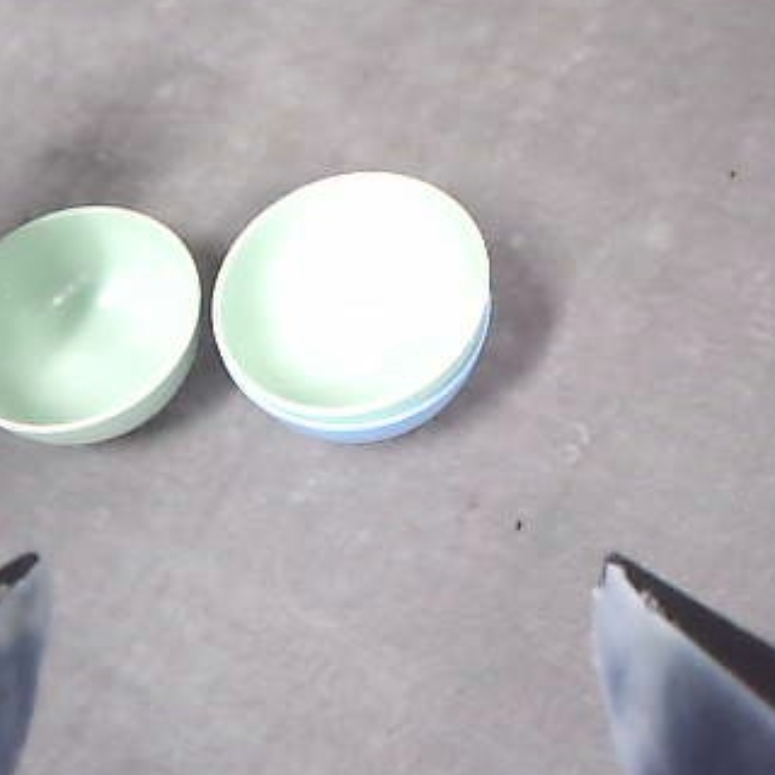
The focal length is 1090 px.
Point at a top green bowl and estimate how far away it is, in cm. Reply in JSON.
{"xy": [349, 291], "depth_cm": 57.6}
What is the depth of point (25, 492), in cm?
56.3
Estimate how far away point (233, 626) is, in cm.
51.1
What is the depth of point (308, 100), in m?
0.667
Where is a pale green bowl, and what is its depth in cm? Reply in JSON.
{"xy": [81, 345], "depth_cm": 59.5}
